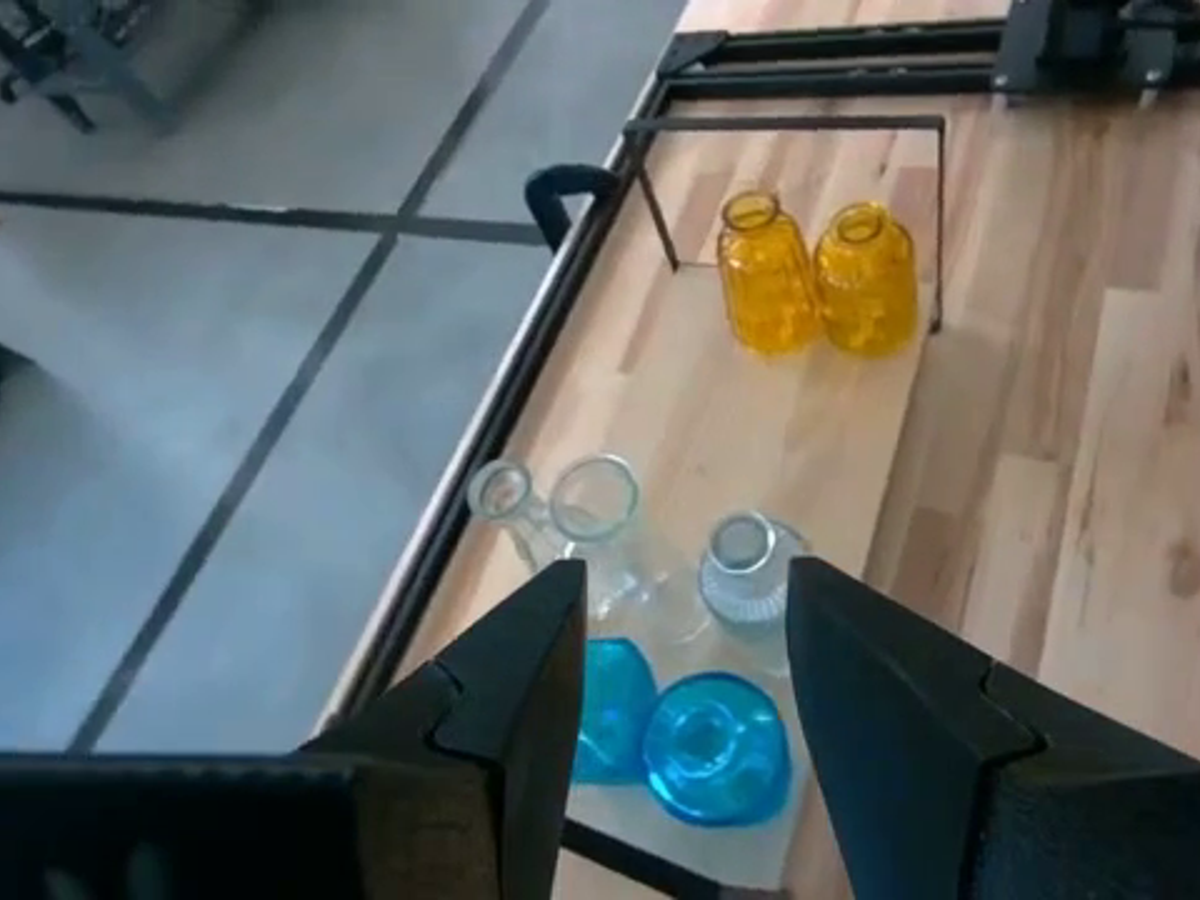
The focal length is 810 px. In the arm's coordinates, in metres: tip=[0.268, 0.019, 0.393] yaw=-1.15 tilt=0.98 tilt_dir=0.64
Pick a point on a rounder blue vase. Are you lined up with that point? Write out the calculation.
Rounder blue vase: pixel (713, 748)
Going straight down, the gripper lands at: (889, 899)
Error right in the picture: about -0.059 m
Error up in the picture: about 0.049 m
Picture right, in the arm's axes = (cos(yaw), sin(yaw)) = (cos(-1.15), sin(-1.15)) = (0.408, -0.913)
Picture up, in the arm's axes = (-sin(yaw), cos(yaw)) = (0.913, 0.408)
Move = error right * picture right + error up * picture up = -0.059 * (0.408, -0.913) + 0.049 * (0.913, 0.408) = (0.021, 0.074) m
Goal = tip + move = (0.268, 0.019) + (0.021, 0.074) = (0.289, 0.093) m
Length of the move = sqrt(0.021^2 + 0.074^2) = 0.077 m
Lined up (within 0.02 m)? 0.077 >= 0.02, so no
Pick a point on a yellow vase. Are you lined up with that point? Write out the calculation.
Yellow vase: pixel (863, 246)
Going straight down, the gripper lands at: (889, 899)
Error right in the picture: about 0.053 m (measured in the arm's xy plane; from this camera angle, the point appears left of the landing spot)
Error up in the picture: about 0.321 m
Picture right, in the arm's axes = (cos(yaw), sin(yaw)) = (cos(-1.15), sin(-1.15)) = (0.408, -0.913)
Picture up, in the arm's axes = (-sin(yaw), cos(yaw)) = (0.913, 0.408)
Move = error right * picture right + error up * picture up = 0.053 * (0.408, -0.913) + 0.321 * (0.913, 0.408) = (0.315, 0.083) m
Goal = tip + move = (0.268, 0.019) + (0.315, 0.083) = (0.583, 0.102) m
Length of the move = sqrt(0.315^2 + 0.083^2) = 0.326 m
Lined up (within 0.02 m)? 0.326 >= 0.02, so no
